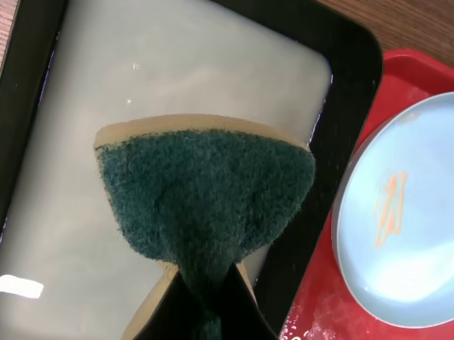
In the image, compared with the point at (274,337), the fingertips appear higher.
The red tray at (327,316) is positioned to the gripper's right.
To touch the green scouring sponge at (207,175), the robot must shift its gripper 0.001 m right, 0.040 m up and 0.007 m back.
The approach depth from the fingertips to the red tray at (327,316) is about 0.101 m.
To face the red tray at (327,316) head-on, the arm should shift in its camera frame down.
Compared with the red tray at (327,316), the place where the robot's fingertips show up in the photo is higher.
